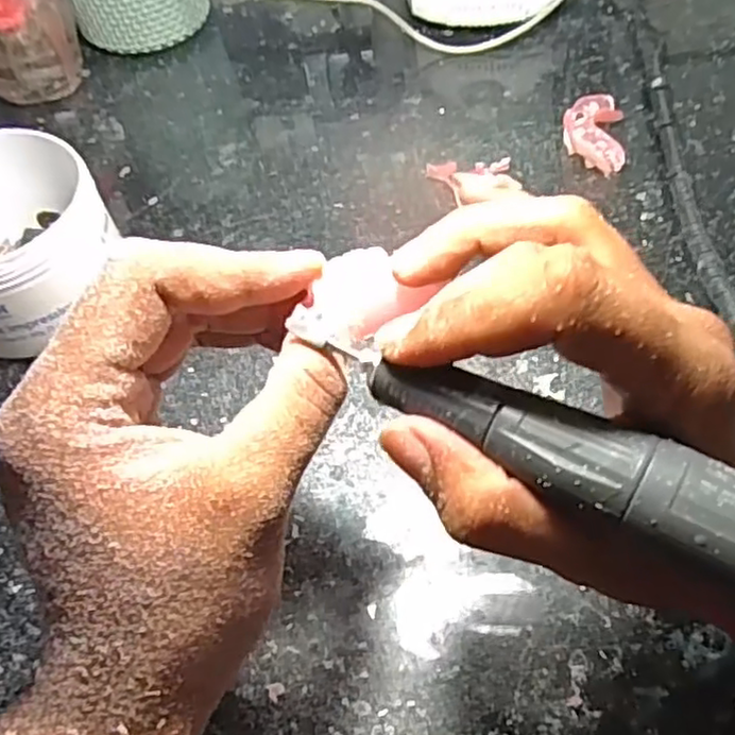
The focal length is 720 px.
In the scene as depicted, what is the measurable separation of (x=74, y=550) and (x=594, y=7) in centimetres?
48.8

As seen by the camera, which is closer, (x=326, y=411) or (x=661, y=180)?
(x=326, y=411)

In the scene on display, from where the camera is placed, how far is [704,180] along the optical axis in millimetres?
388

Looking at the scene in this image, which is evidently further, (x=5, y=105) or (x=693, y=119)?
(x=5, y=105)

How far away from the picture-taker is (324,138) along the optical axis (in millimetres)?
446

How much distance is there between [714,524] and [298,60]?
438 mm

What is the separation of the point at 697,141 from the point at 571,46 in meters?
0.119

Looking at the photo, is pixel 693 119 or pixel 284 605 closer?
pixel 284 605

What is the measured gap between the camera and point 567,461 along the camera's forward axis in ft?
0.512

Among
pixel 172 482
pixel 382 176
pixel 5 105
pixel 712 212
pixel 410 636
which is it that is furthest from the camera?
pixel 5 105

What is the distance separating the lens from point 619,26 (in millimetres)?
483

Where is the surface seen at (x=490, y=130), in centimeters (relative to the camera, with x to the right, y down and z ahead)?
(7.5, -14.0, 43.7)

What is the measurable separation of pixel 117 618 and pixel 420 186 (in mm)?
299

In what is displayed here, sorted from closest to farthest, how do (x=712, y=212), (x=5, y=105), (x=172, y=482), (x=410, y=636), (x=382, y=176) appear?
(x=172, y=482), (x=410, y=636), (x=712, y=212), (x=382, y=176), (x=5, y=105)

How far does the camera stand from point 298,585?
28.0cm

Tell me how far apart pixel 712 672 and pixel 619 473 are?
0.142 meters

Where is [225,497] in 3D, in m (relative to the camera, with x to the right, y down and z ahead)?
(-0.034, 0.033, 0.180)

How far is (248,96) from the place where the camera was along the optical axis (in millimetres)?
479

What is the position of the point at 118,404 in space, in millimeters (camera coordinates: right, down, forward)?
(-59, 10, 183)

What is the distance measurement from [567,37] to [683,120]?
108mm

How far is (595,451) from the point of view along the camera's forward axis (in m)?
0.155

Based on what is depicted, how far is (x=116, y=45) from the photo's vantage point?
506 millimetres

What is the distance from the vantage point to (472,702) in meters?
0.245
